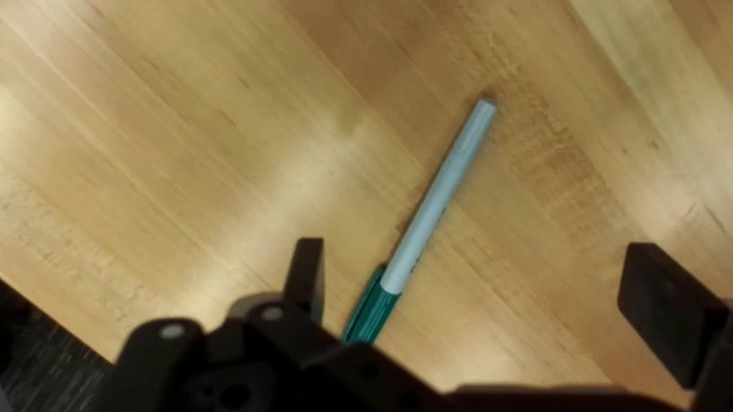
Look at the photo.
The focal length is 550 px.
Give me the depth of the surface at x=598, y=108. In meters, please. 0.205 meters.
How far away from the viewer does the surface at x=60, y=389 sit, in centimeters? 148.6 centimeters.
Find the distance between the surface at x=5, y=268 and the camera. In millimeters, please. 244 millimeters.
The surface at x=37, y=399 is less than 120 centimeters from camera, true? No.
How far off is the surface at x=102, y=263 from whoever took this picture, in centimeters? 24.1 centimeters.
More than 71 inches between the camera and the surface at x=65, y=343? No.
